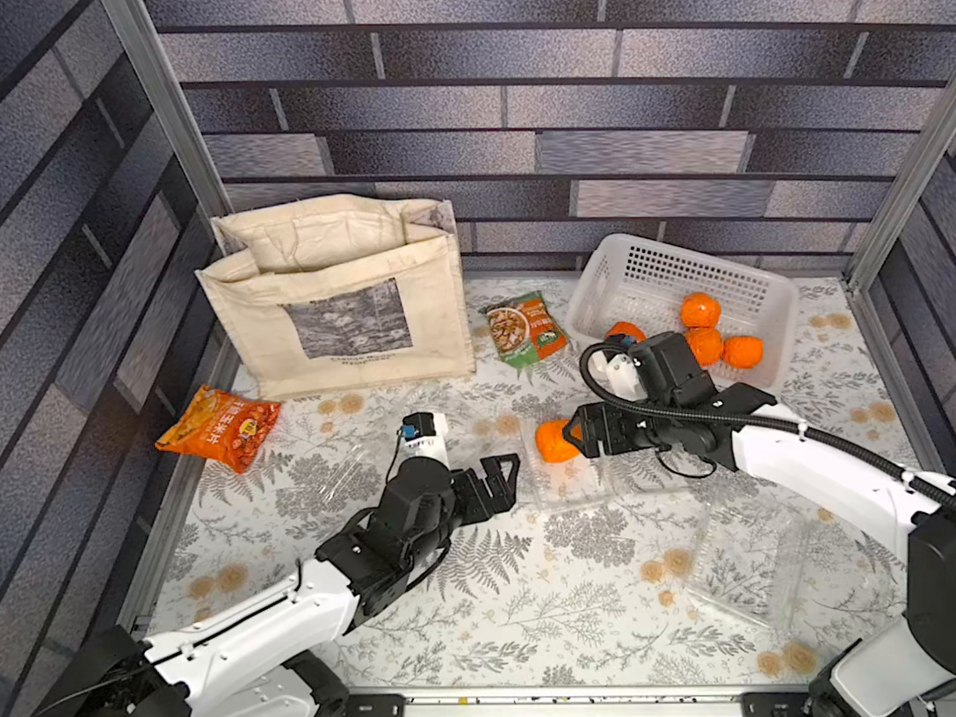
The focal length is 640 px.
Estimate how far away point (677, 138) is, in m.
1.058
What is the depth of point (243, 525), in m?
0.921
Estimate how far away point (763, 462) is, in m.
0.590
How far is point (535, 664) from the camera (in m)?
0.805
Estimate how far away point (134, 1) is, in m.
0.863
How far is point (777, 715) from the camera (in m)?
0.759
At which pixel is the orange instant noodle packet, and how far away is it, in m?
(228, 428), 0.974 m
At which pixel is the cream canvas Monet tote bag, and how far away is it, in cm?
(318, 293), 86.9 cm
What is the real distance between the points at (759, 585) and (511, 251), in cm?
71.6
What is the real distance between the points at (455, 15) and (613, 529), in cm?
76.6
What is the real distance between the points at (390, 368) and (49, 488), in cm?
48.2
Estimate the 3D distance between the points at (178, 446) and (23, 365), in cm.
29.0
